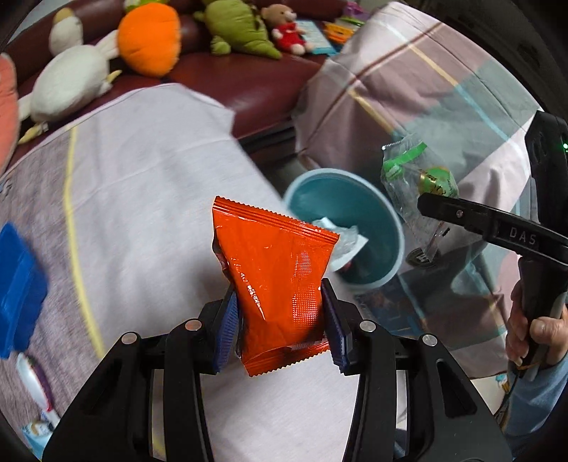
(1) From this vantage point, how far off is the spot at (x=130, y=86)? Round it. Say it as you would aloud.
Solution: forty-four centimetres
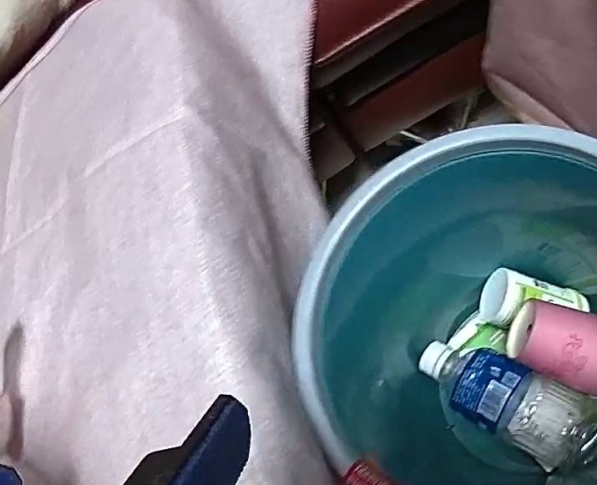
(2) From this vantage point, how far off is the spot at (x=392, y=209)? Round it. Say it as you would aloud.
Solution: thirty-two centimetres
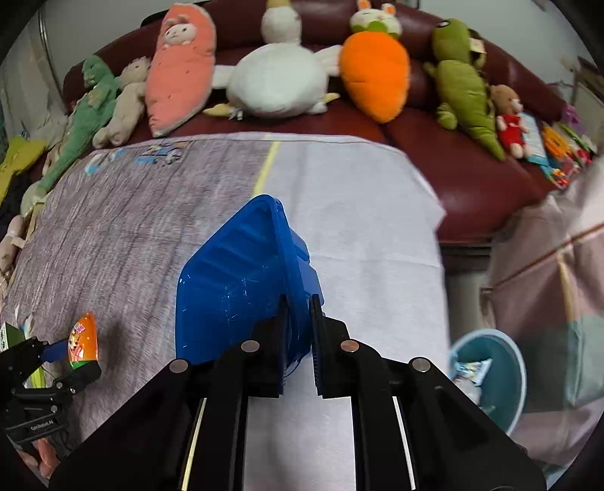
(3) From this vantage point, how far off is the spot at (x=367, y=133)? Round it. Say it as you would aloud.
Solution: fifty-eight centimetres
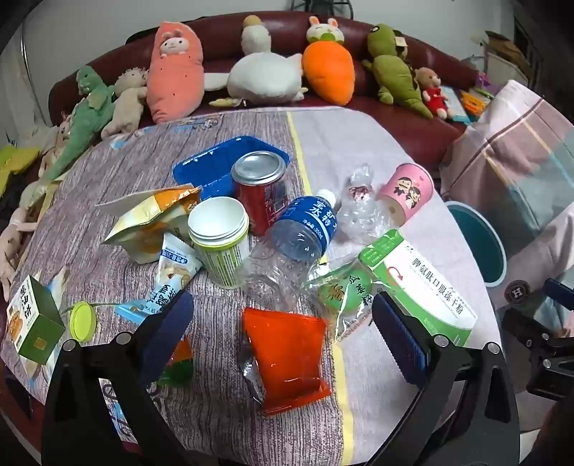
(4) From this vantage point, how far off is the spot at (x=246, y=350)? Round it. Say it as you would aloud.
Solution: seventeen centimetres
